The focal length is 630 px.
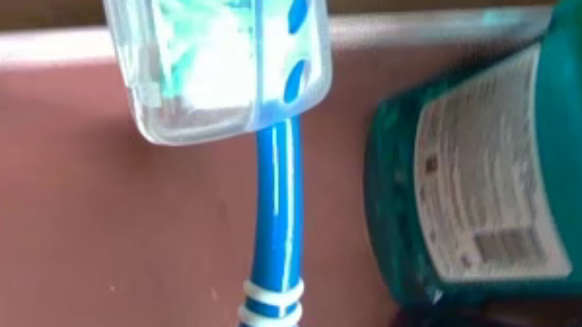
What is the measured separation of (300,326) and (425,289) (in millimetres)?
47

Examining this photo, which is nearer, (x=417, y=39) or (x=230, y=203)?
(x=417, y=39)

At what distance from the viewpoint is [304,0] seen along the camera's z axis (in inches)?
3.14

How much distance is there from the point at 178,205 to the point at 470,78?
10.7 cm

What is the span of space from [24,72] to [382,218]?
138 mm

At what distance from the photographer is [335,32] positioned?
15.5cm

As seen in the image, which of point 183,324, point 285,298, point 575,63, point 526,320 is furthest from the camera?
point 183,324

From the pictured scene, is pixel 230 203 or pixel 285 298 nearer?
pixel 285 298

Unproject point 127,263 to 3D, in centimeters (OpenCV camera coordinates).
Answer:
(-5.7, 3.5, 21.4)

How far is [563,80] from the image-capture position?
15.1 cm

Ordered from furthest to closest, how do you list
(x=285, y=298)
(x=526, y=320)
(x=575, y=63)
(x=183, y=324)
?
(x=183, y=324), (x=526, y=320), (x=575, y=63), (x=285, y=298)

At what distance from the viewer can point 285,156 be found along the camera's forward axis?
8.2cm

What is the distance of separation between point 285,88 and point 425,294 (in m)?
0.158

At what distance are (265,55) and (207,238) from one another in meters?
0.155

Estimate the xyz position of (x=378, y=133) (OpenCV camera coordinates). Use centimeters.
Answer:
(3.3, -1.1, 24.4)

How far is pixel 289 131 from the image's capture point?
0.269 ft

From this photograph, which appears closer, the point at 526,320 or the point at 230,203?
the point at 526,320

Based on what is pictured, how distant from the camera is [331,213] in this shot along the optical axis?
24.4 cm

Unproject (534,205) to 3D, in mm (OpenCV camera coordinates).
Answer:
(61, 11, 161)

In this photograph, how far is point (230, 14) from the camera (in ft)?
0.252

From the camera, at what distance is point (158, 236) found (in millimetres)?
220

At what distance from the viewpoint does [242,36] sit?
77 mm

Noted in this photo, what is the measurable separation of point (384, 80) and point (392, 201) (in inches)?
1.70
